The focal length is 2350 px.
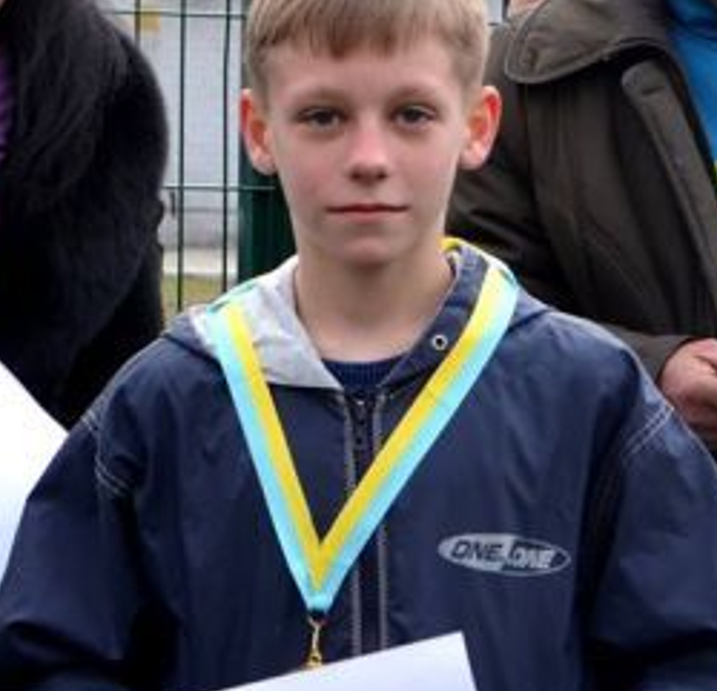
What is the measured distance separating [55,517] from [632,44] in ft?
3.66

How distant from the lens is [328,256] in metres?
2.23

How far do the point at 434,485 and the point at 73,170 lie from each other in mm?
751

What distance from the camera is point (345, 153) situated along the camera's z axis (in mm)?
2168

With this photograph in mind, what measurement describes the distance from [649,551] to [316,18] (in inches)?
22.9

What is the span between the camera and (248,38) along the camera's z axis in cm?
230

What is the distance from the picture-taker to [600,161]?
3.03m

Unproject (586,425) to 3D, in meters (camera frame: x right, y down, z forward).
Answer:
(0.22, 0.08, 2.21)

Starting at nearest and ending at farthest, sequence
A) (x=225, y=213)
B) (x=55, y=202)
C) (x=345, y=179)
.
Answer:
(x=345, y=179) → (x=55, y=202) → (x=225, y=213)

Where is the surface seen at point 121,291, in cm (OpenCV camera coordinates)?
(-27, -6, 275)

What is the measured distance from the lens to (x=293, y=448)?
2176 mm

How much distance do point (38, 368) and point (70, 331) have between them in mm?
56

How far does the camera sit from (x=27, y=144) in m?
2.68

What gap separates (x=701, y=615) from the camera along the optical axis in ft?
7.11

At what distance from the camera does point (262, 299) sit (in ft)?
7.46

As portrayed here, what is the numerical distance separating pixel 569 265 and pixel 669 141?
0.22 metres

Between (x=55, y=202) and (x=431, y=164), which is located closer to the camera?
(x=431, y=164)

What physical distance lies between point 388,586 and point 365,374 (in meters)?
0.21

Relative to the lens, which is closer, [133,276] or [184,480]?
[184,480]

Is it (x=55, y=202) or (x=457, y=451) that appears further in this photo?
(x=55, y=202)

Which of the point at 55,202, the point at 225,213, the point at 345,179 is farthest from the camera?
the point at 225,213

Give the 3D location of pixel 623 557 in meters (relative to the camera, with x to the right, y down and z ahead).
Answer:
(0.25, 0.20, 2.18)

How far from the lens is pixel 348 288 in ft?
7.35
